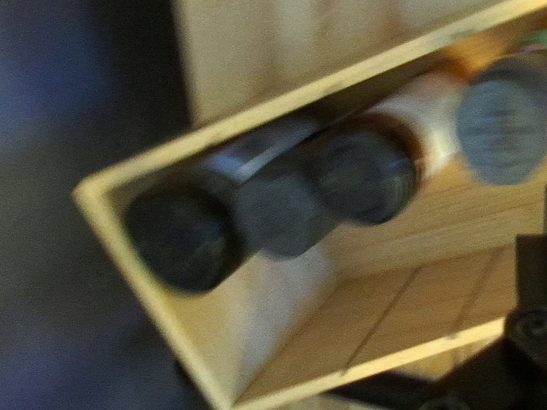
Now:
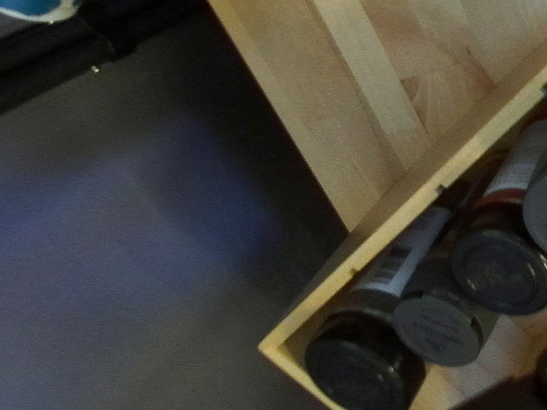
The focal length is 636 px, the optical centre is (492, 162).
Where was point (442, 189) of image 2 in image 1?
[331, 91]
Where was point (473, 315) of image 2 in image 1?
[315, 212]
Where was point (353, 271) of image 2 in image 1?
[215, 137]
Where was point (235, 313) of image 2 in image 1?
[34, 166]
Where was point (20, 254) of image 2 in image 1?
out of view
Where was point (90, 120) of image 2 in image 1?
out of view
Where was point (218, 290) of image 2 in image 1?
[25, 135]
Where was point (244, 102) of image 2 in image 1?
out of view
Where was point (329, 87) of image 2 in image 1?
out of view
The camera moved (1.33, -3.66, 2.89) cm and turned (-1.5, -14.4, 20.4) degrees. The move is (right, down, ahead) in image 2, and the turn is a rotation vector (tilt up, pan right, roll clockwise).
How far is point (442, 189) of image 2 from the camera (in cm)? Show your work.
Match in image 1: (331, 91)
Lens distortion: small
Corrected for the turn = (331, 91) rotated by (1.5, 14.4, -20.4) degrees = (474, 108)
Parallax in y = 108 - 189 = -81 px
Pixels from centre = 108 - 162 = -54 px
Depth = (focal length × move down - pixels from centre × move ahead) / parallax = (636 × (-3.66) - (-54) × 2.89) / (-81) = (-2327.76 - (-156.06)) / (-81) = -2171.7 / (-81) = 26.8 cm
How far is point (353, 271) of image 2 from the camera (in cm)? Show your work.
Match in image 1: (215, 137)
Lens distortion: small
Corrected for the turn = (215, 137) rotated by (1.5, 14.4, -20.4) degrees = (392, 187)
Parallax in y = 187 - 271 = -84 px
Pixels from centre = 187 - 162 = 25 px
Depth = (focal length × move down - pixels from centre × move ahead) / parallax = (636 × (-3.66) - 25 × 2.89) / (-84) = (-2327.76 - 72.25) / (-84) = -2400.01 / (-84) = 28.6 cm
